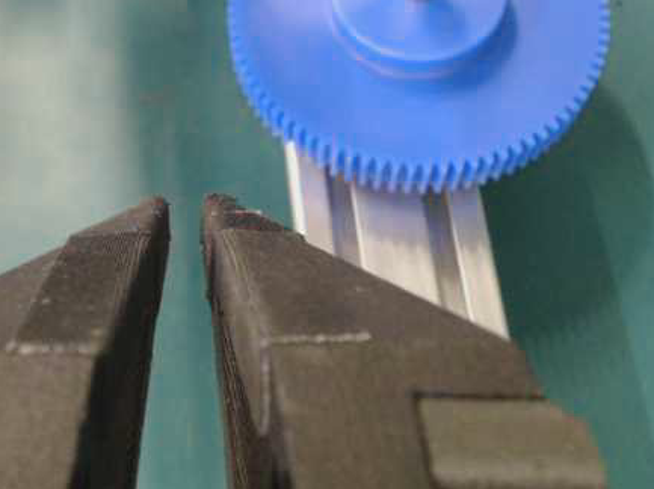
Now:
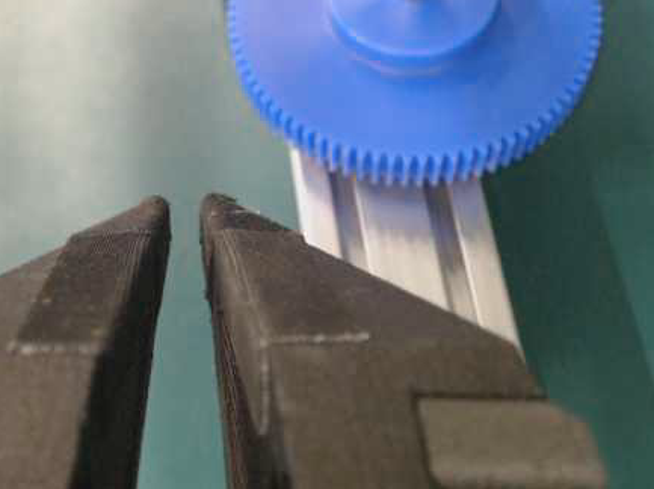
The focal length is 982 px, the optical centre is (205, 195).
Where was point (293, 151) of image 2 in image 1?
[290, 151]
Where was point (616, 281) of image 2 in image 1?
[613, 293]
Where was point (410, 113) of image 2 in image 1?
[412, 120]
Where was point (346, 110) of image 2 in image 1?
[348, 114]
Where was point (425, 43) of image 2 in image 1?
[430, 47]
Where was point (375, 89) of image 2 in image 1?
[377, 93]
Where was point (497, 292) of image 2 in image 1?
[494, 303]
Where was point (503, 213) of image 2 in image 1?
[501, 220]
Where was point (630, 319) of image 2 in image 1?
[625, 332]
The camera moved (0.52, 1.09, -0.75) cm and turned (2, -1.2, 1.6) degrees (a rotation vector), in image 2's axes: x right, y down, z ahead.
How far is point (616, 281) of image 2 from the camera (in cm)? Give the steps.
Match in image 1: (613, 293)
Lens distortion: small
With the camera's turn undone = (613, 293) rotated by (-2, 1.2, -1.6) degrees = (642, 317)
Shift in y = 317 - 281 = 36 px
Pixels from centre = 317 - 195 = 122 px
Depth = (focal length * move down - pixels from centre * move ahead) / shift = (982 * 1.09 - 122 * (-0.75)) / 36 = (1070.38 - (-91.5)) / 36 = 1161.88 / 36 = 32.3 cm
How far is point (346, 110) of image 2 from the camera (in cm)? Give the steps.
Match in image 1: (348, 114)
Lens distortion: small
With the camera's turn undone = (348, 114) rotated by (-2, 1.2, -1.6) degrees = (367, 144)
Shift in y = 144 - 110 = 34 px
Pixels from centre = 144 - 195 = -51 px
Depth = (focal length * move down - pixels from centre * move ahead) / shift = (982 * 1.09 - (-51) * (-0.75)) / 34 = (1070.38 - 38.25) / 34 = 1032.13 / 34 = 30.4 cm
